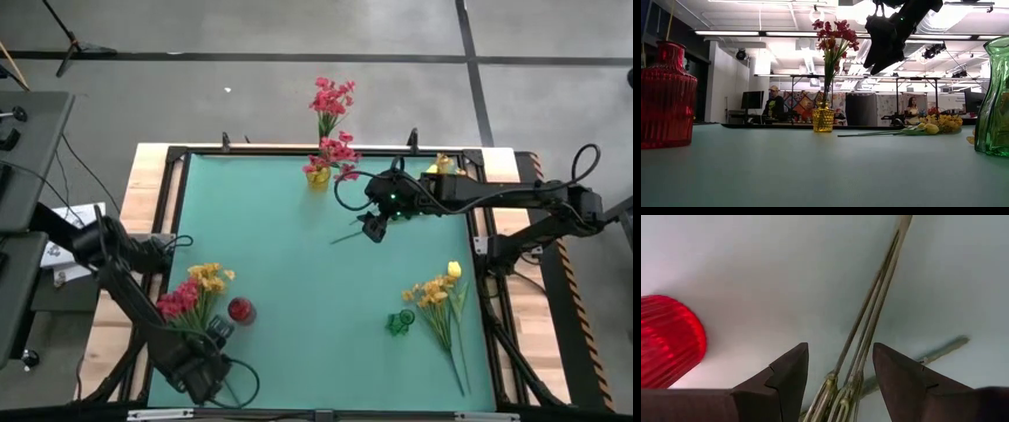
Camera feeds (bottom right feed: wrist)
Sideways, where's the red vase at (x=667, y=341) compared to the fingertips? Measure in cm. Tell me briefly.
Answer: About 10.6 centimeters to the left, I think.
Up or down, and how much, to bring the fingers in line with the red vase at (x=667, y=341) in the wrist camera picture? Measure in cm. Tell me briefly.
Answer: Approximately 0.5 centimeters up.
